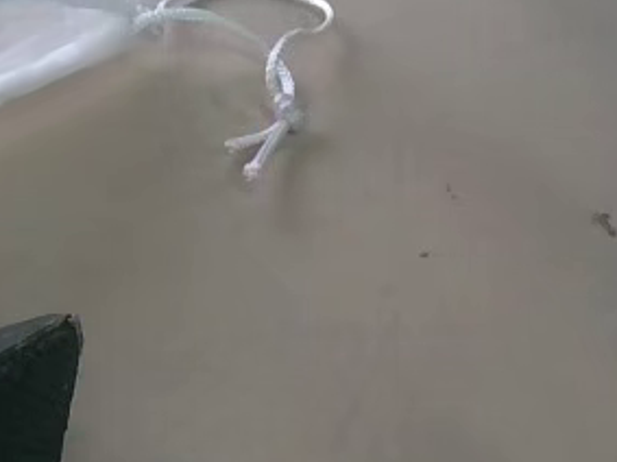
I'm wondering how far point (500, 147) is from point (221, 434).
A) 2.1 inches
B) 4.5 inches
B)
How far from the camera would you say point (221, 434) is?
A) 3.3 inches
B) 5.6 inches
B)
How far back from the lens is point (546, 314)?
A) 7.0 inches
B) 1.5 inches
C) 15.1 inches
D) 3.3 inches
A)
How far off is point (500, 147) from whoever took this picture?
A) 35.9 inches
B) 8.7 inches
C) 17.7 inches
B)
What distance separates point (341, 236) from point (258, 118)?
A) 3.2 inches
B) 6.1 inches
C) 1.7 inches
C)
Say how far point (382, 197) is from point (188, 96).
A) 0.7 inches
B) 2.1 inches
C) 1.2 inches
B)
